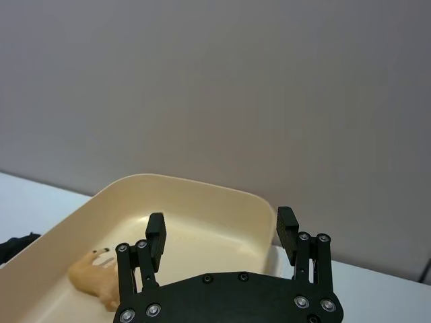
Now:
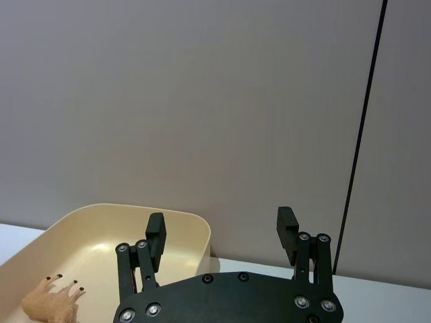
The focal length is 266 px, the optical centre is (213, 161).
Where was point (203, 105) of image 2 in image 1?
[284, 58]
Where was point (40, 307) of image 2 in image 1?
[87, 278]
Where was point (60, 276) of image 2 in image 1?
[107, 249]
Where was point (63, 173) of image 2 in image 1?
[110, 138]
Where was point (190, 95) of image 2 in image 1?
[267, 43]
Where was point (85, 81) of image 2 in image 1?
[137, 27]
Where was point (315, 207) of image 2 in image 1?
[417, 198]
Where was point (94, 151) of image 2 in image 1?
[144, 114]
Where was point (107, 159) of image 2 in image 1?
[157, 123]
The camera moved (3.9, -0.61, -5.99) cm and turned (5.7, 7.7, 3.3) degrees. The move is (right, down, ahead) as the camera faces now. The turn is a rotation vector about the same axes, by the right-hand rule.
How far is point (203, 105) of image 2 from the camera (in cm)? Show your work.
In image 1: (284, 58)
Lens distortion: small
Corrected for the turn = (284, 58) rotated by (-5.7, -7.7, -3.3) degrees = (240, 87)
Parallax in x = 240 - 203 = 37 px
Pixels from centre = 240 - 213 = 27 px
Depth = (focal length * move right - pixels from centre * move ahead) / parallax = (266 * 3.9 - 27 * (-5.99)) / 37 = (1037.4 - (-161.73)) / 37 = 1199.13 / 37 = 32.4 cm
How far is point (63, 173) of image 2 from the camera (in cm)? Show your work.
In image 1: (110, 138)
Lens distortion: small
Corrected for the turn = (110, 138) rotated by (-5.7, -7.7, -3.3) degrees = (66, 171)
Parallax in x = 66 - 63 = 3 px, too small to triangulate
Estimated depth: about 44.6 cm
